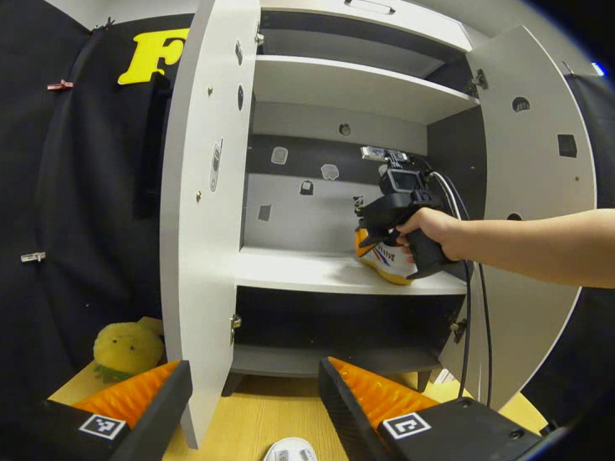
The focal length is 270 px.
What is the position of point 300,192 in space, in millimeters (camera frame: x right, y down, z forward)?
(-15, -113, 688)

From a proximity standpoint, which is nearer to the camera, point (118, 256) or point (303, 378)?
point (303, 378)

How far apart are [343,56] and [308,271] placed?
644 mm

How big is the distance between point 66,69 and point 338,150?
1.04 m

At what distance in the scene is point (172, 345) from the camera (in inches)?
6.42

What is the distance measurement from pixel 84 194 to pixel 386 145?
0.95 metres

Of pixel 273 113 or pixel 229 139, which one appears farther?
pixel 273 113

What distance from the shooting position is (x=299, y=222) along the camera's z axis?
27.47 inches

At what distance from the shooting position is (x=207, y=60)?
0.503ft

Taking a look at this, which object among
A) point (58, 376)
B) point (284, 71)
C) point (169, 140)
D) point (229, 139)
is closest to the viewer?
point (169, 140)

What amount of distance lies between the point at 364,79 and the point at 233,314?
570mm

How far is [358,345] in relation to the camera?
21.02 inches

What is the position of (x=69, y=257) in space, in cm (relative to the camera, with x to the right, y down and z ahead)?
(-79.6, 10.1, 63.8)

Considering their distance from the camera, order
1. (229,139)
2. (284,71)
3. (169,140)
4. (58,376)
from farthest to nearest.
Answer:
(58,376) → (284,71) → (229,139) → (169,140)

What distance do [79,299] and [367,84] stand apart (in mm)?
1156

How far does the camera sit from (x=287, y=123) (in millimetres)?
662

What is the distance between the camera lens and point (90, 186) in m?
0.64

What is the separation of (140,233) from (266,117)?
0.55 m

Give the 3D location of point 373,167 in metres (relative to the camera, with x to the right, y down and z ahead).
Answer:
(0.185, -0.191, 0.699)

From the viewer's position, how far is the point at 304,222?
27.54 inches

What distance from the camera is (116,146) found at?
65.1cm

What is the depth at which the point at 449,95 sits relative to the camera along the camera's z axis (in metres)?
0.45

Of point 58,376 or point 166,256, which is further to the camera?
point 58,376
